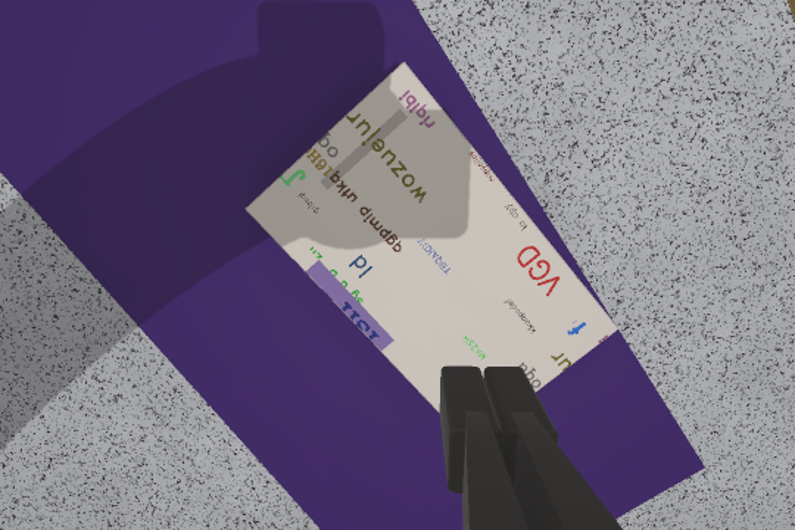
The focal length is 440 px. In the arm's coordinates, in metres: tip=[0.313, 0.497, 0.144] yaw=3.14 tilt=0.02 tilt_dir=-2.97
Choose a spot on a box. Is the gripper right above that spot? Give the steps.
Box: at (429, 246)
Spot straight below the gripper: (436, 262)
Gap right in the image ≈ -0.004 m
Gap up in the image ≈ 0.010 m
Image right, in the arm's axes = (cos(yaw), sin(yaw)) = (cos(3.14), sin(3.14)) = (-1.000, 0.002)
Image up, in the arm's axes = (-sin(yaw), cos(yaw)) = (-0.002, -1.000)
Move = gap right × image right + gap up × image up = -0.004 × (-1.000, 0.002) + 0.010 × (-0.002, -1.000) = (0.004, -0.010) m
New position = tip + move = (0.313, 0.497) + (0.004, -0.010) = (0.317, 0.487) m
Length of the move = √(0.004² + (-0.010)²) = 0.011 m
Lined up (within 0.02 m)? 0.011 < 0.02, so yes
